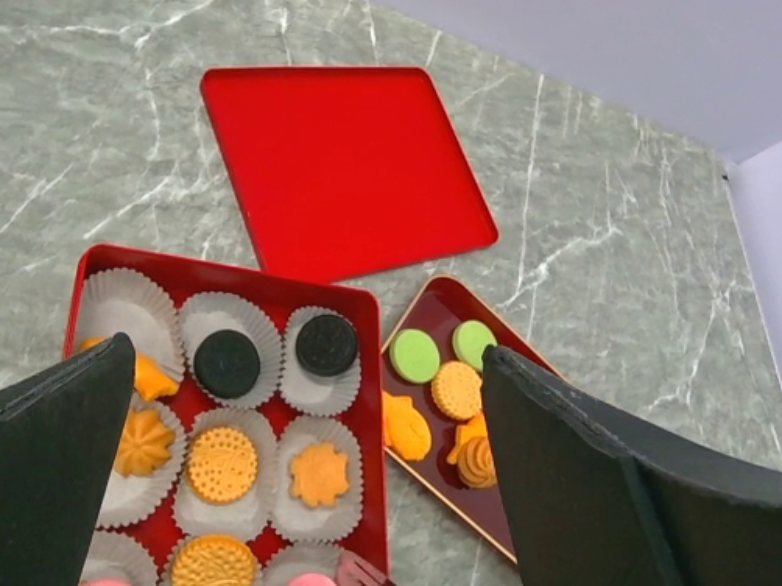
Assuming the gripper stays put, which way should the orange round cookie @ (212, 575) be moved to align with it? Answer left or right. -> Right.
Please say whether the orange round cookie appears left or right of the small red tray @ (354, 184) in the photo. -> Left.
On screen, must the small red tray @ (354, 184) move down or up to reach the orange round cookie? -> Down.
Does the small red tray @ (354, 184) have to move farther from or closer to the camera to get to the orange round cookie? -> Closer.
